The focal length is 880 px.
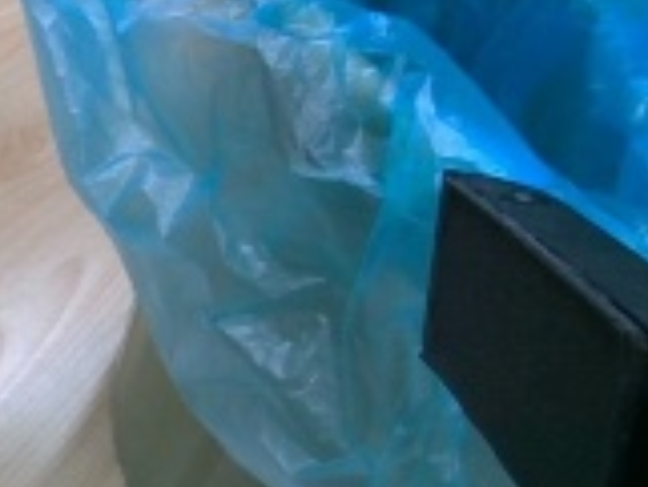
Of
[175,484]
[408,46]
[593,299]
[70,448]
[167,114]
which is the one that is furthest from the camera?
[70,448]

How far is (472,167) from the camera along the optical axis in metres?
0.113

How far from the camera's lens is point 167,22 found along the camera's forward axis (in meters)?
0.147

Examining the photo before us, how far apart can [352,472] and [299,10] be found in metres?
0.071

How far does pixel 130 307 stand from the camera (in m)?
0.342

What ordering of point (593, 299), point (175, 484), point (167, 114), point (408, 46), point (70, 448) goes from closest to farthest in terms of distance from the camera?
point (593, 299)
point (408, 46)
point (167, 114)
point (175, 484)
point (70, 448)

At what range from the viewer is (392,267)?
12.1cm

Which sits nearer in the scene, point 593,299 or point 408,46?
point 593,299

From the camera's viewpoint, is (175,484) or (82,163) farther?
(175,484)

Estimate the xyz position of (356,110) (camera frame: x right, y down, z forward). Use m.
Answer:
(0.004, -0.018, 0.119)

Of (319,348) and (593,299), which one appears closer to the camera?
(593,299)

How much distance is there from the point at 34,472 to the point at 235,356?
164 mm

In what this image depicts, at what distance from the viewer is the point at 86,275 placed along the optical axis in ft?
1.128

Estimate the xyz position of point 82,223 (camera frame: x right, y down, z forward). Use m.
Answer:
(-0.102, -0.008, 0.359)

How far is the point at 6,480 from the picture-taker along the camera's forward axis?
0.277 meters

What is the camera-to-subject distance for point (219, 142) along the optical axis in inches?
5.53

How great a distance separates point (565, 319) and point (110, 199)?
0.097 metres

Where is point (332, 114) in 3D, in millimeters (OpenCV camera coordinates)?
(1, -18, 121)

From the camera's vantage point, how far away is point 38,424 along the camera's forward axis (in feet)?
0.965

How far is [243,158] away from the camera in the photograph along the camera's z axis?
0.446ft

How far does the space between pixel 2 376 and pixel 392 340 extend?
0.704ft

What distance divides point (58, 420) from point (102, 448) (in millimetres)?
18
